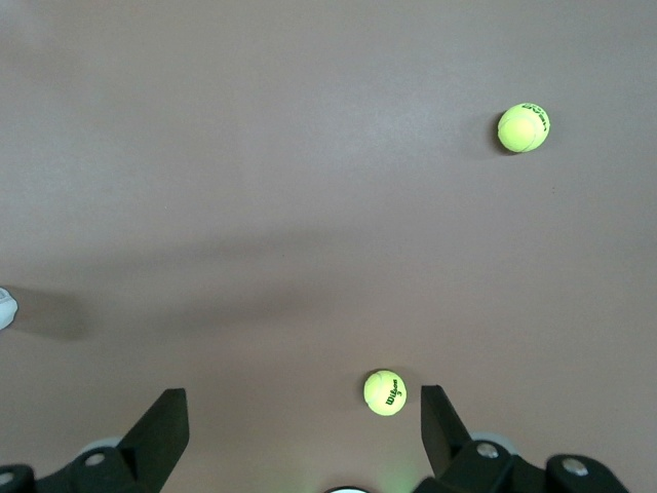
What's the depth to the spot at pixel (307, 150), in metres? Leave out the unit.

0.596

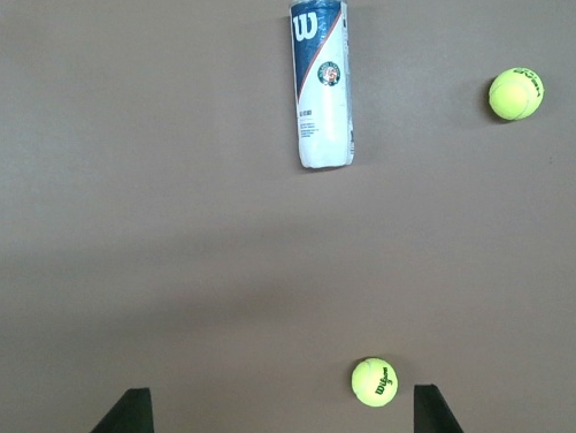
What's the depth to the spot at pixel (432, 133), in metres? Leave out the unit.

0.619

